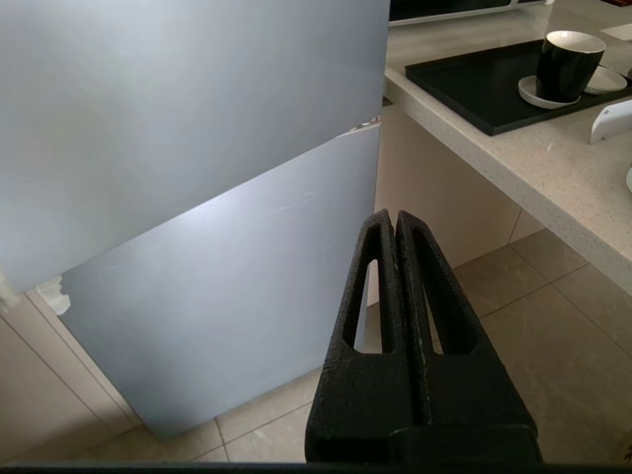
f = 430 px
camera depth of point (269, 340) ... 104.4 cm
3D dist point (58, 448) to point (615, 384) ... 152.5 cm
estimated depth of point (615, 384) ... 118.3 cm
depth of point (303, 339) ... 110.8 cm
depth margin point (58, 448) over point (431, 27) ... 19.0 cm
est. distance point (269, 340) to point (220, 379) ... 15.6 cm
